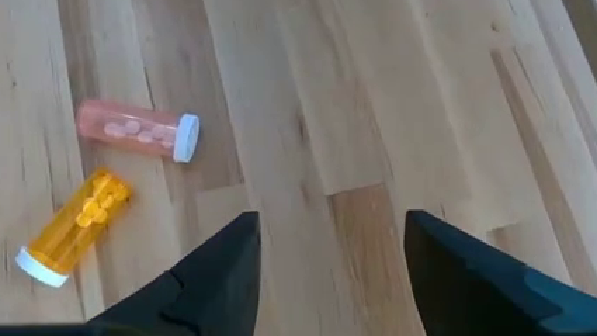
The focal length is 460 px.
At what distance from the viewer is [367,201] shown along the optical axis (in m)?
0.270

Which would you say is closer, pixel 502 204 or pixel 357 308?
pixel 357 308

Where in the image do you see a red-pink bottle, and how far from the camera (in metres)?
[136, 130], 0.257 metres

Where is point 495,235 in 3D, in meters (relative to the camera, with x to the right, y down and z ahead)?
(0.118, 0.040, 0.275)

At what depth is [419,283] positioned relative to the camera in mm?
98

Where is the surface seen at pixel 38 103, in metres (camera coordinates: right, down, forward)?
(-0.150, -0.037, 0.260)

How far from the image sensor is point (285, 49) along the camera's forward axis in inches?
11.16

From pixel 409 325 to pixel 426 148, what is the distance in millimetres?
104

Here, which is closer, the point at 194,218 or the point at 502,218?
the point at 194,218

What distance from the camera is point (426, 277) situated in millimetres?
95

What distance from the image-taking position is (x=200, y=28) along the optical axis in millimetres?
280

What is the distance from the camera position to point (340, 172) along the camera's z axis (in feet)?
0.892

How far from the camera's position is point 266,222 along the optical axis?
0.261 meters

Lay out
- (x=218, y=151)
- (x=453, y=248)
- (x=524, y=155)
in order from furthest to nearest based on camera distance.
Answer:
(x=524, y=155) → (x=218, y=151) → (x=453, y=248)

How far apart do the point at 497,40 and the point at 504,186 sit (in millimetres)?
99

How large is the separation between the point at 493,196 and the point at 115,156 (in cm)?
22.6

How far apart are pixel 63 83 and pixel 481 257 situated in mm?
258

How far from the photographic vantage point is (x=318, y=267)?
26.0 centimetres

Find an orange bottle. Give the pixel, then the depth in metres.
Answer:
(73, 228), 0.237 metres
